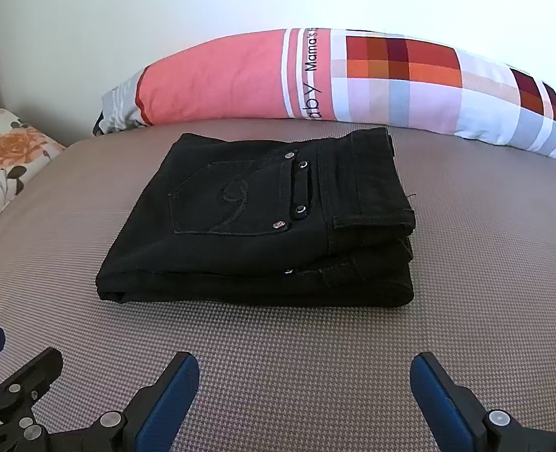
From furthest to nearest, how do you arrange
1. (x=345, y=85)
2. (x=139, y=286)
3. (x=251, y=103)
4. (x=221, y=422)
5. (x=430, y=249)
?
(x=251, y=103) > (x=345, y=85) > (x=430, y=249) > (x=139, y=286) > (x=221, y=422)

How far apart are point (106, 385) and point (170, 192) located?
0.635 ft

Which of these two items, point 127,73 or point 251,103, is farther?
point 127,73

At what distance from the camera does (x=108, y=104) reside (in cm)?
57.9

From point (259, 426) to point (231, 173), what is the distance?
0.239 metres

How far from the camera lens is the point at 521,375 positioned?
0.480 ft

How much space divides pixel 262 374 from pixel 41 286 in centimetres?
27.2

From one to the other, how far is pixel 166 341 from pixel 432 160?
37.6cm

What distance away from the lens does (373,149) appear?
0.881ft

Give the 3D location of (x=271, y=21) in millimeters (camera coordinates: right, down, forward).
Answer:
(-21, -370, 461)

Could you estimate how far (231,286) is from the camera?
211 mm

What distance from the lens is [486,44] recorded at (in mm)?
369

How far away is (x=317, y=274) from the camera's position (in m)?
0.202

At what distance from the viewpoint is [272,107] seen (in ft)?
1.562

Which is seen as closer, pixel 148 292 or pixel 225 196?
pixel 148 292

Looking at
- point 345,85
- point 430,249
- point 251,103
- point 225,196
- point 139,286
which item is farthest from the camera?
point 251,103

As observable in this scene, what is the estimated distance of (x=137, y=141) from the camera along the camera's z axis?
0.516 meters

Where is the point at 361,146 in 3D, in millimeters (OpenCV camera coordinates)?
(77, -77, 276)

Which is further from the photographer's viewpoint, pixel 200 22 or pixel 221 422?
pixel 200 22

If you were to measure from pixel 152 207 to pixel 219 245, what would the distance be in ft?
0.355

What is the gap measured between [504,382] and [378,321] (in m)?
0.106

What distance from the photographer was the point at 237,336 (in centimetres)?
20.3

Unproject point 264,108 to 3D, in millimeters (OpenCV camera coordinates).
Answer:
(-24, -194, 480)
